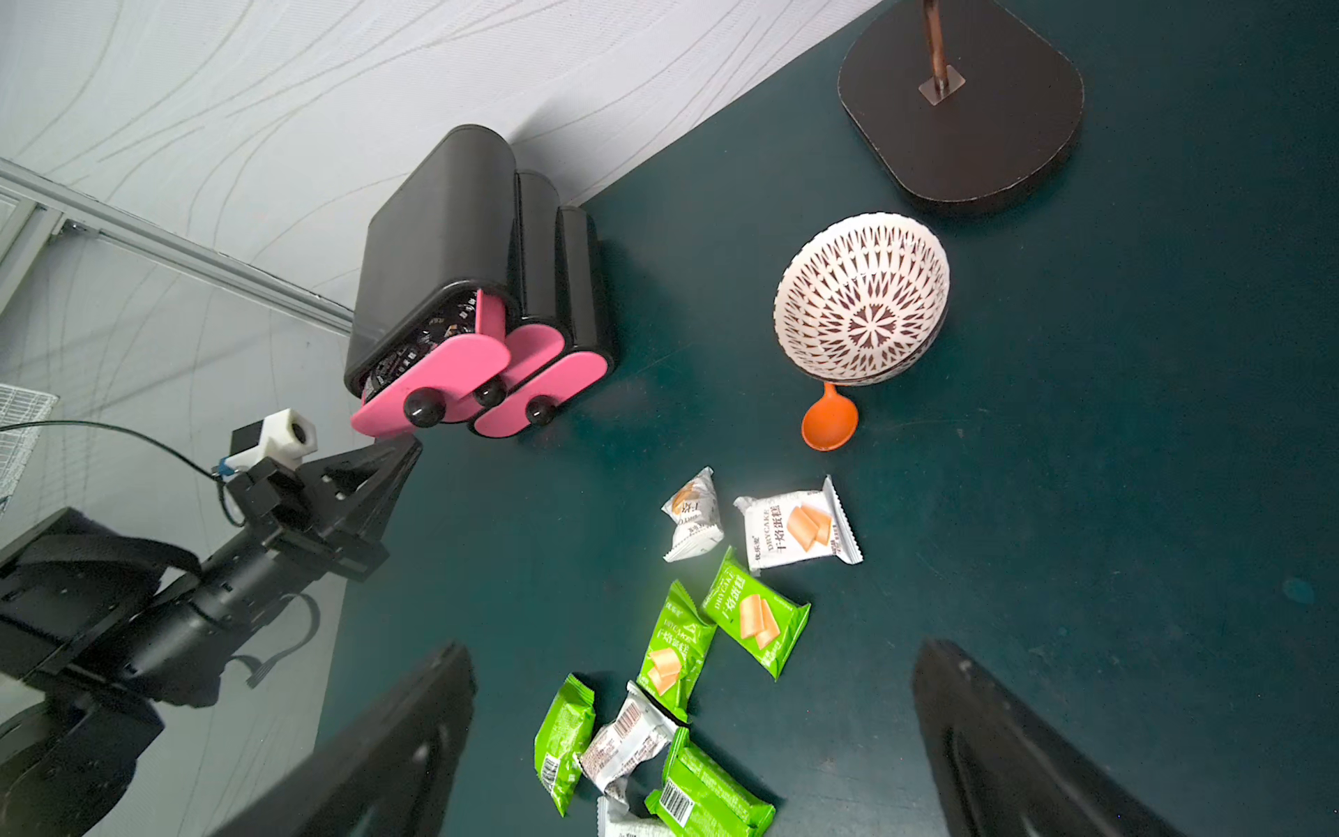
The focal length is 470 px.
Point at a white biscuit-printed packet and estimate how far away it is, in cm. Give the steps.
Pixel: (797, 527)
Edge pixels: (746, 542), (846, 519)
Span in pixels = sqrt((846 - 746)**2 + (542 - 519)**2) = 103 px
Physical span ~ 7.4 cm
Distance = focal length * physical span / span in pixels = 470 * 7.4 / 103 = 33.8 cm
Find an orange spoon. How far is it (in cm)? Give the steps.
Pixel: (830, 423)
Edge pixels: (814, 449), (845, 397)
Span in pixels = sqrt((845 - 814)**2 + (449 - 397)**2) = 61 px
Physical span ~ 4.3 cm
Distance = focal length * physical span / span in pixels = 470 * 4.3 / 61 = 33.1 cm
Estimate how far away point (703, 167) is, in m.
0.523
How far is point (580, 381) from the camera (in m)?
0.492
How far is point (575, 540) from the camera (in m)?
0.452
